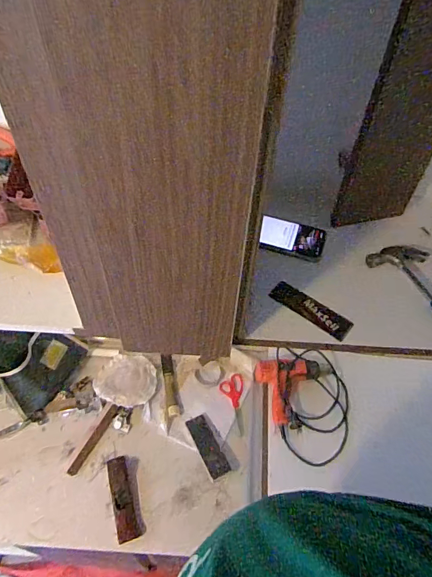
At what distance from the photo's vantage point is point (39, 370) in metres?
1.136

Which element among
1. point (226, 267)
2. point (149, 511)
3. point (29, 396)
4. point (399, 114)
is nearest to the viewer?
point (226, 267)

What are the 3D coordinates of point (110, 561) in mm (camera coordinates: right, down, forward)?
(-392, 1004, 1487)

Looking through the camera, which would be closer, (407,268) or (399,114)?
(399,114)

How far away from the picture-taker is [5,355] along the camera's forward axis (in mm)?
1123

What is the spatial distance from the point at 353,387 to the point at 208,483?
49.3 cm

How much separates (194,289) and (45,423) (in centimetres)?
86.2

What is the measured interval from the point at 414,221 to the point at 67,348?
963 mm

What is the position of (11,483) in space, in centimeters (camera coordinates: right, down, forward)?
(-52.9, 50.5, 103.4)

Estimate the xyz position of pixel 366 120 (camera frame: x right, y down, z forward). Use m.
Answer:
(0.234, -0.261, 0.621)

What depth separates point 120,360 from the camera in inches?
47.73

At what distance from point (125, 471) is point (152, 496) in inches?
3.82

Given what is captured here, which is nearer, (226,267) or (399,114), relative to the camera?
(226,267)

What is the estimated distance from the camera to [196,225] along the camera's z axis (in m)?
0.403

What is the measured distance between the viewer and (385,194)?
69.1cm

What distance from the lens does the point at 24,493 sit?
102.5 cm

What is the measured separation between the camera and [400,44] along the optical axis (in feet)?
1.754

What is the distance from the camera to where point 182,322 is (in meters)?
0.541

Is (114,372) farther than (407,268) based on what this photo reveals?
Yes

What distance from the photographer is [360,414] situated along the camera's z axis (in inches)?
43.54

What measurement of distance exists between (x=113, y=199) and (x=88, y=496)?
907mm

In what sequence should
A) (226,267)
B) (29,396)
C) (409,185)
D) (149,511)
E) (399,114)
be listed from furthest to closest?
(29,396), (149,511), (409,185), (399,114), (226,267)

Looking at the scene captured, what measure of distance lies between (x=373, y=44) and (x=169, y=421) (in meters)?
0.997
